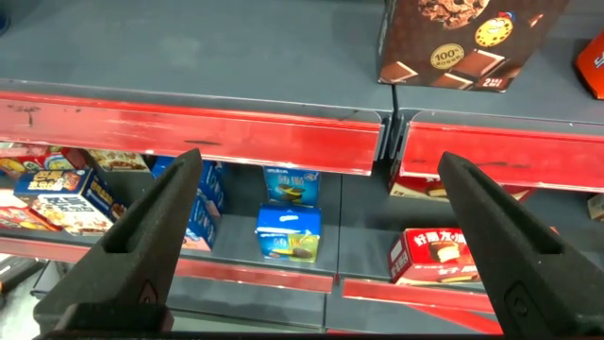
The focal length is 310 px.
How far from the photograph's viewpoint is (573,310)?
65mm

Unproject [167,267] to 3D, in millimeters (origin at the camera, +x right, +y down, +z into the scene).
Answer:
(-39, 29, 91)

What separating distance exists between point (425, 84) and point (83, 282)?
210mm

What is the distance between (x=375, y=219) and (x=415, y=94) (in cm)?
40.3

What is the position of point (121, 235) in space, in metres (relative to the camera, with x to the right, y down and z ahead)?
(-0.048, 0.017, 0.082)

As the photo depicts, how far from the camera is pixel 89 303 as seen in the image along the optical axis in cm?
6.2

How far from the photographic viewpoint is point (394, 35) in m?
0.182

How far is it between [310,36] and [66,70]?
0.608 ft

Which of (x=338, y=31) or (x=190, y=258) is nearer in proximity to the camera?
(x=338, y=31)

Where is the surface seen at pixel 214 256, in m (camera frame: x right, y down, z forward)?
(-0.146, 0.146, 0.529)

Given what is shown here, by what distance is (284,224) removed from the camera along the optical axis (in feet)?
1.469

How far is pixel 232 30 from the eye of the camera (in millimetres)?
251

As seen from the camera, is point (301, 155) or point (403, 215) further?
point (403, 215)

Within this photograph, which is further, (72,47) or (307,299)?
(307,299)

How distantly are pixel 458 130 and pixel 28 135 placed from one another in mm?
306

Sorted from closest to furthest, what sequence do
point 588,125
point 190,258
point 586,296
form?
point 586,296 → point 588,125 → point 190,258

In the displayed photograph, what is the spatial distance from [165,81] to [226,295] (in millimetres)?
605

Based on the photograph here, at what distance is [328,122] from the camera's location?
0.202 metres

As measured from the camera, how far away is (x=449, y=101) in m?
0.204

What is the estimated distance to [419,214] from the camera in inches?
22.88

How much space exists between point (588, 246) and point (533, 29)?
58.2 cm

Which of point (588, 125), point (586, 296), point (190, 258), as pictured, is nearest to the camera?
point (586, 296)

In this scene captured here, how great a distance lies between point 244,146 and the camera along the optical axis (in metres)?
0.219
